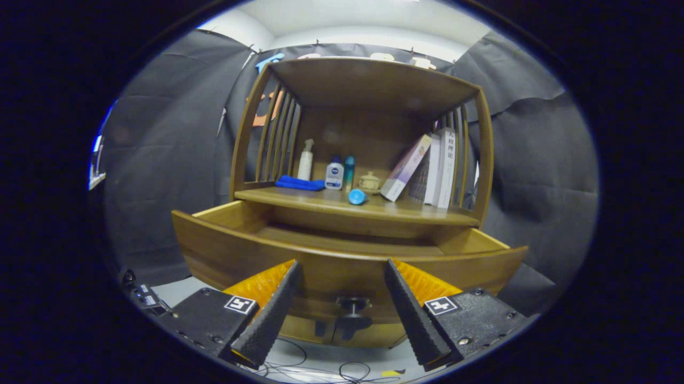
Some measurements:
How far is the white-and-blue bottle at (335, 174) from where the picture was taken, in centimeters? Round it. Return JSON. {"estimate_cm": 59}
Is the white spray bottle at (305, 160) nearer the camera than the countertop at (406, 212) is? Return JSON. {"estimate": false}
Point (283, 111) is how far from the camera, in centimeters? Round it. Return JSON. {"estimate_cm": 47}
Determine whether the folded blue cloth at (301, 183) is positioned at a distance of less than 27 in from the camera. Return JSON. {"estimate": true}
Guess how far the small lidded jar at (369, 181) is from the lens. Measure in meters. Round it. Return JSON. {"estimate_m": 0.55}
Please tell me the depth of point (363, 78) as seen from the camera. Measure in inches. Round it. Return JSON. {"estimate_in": 14}
